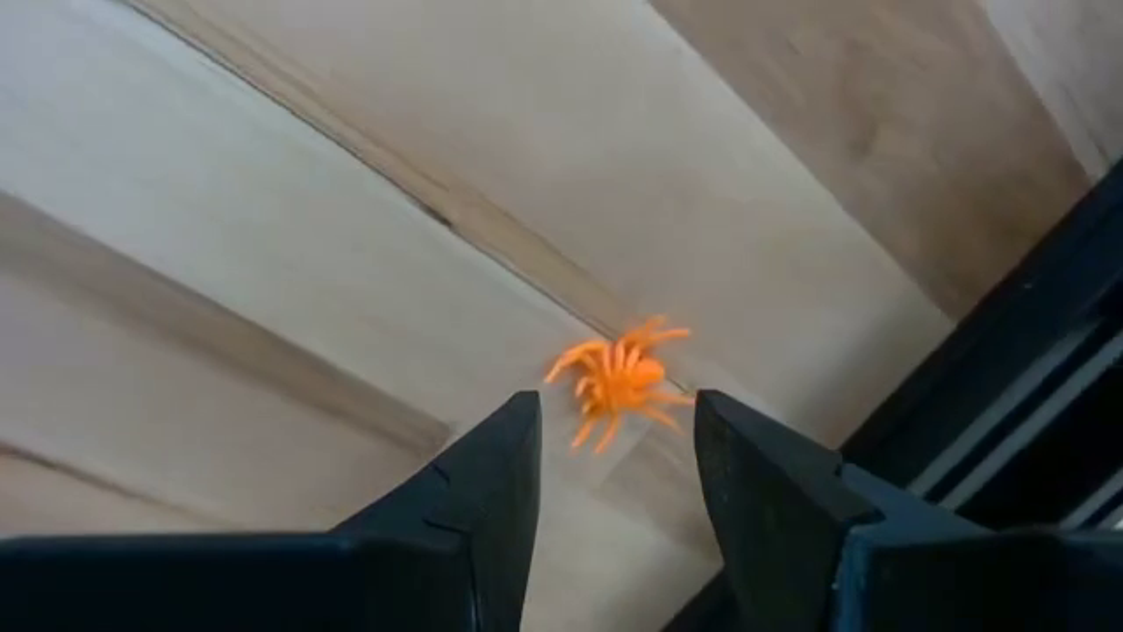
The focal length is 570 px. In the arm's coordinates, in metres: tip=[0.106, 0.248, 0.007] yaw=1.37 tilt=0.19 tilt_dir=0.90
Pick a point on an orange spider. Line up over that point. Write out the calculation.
Orange spider: pixel (622, 376)
Going straight down, the gripper lands at: (609, 370)
Offset right in the image: about 0.002 m
Offset up in the image: about -0.002 m
Image right, in the arm's axes = (cos(yaw), sin(yaw)) = (cos(1.37), sin(1.37)) = (0.199, 0.980)
Image up, in the arm's axes = (-sin(yaw), cos(yaw)) = (-0.980, 0.199)
Move = offset right * image right + offset up * image up = 0.002 * (0.199, 0.980) + (-0.002) * (-0.980, 0.199) = (0.002, 0.002) m
Target = tip + move = (0.106, 0.248) + (0.002, 0.002) = (0.108, 0.250) m
Length of the move = sqrt(0.002^2 + 0.002^2) = 0.003 m
Lined up before moving (within 0.02 m)? 0.003 < 0.02, so yes
